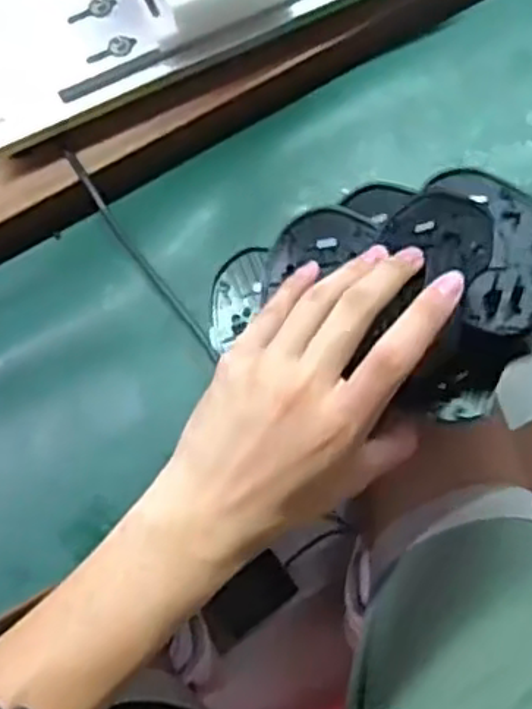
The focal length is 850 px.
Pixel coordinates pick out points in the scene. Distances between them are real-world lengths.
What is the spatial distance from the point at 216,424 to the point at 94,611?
9.5 centimetres

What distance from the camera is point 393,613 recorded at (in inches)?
23.61

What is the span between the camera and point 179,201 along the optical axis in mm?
515

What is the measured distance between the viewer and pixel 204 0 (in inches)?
17.02

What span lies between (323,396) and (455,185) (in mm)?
159

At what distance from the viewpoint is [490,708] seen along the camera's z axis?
544 mm

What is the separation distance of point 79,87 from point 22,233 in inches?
3.70

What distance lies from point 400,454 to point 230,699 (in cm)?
79.2

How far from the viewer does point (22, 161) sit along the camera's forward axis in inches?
18.69

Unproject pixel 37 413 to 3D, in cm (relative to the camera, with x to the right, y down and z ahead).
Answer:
(-12.3, 3.1, 47.0)

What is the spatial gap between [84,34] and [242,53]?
8.8cm

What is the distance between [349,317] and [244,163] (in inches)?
7.17

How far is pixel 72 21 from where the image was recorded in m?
0.464

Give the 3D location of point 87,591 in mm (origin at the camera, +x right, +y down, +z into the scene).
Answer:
(-78, 103, 387)

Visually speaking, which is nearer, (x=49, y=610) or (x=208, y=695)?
(x=49, y=610)

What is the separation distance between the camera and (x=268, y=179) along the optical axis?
53.0cm

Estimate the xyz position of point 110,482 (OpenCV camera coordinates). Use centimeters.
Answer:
(-8.0, 6.5, 45.3)

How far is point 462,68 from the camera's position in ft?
1.690

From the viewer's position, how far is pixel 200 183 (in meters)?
0.518
